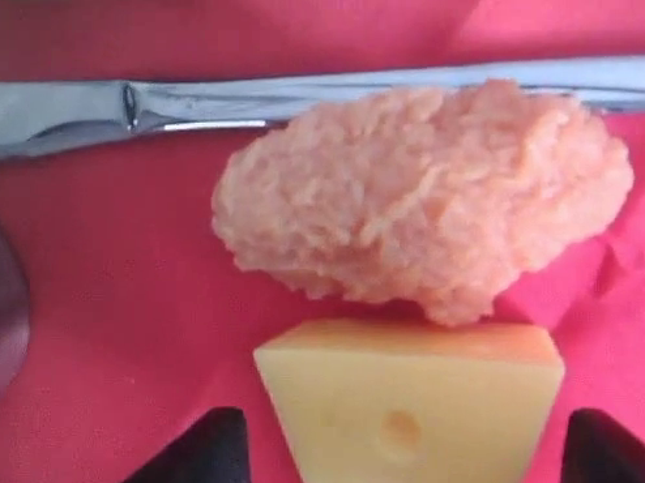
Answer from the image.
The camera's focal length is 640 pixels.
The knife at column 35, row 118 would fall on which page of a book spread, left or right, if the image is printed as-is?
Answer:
Left
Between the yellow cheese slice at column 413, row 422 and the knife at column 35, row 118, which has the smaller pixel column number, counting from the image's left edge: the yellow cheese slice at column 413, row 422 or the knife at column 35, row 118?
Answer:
The knife
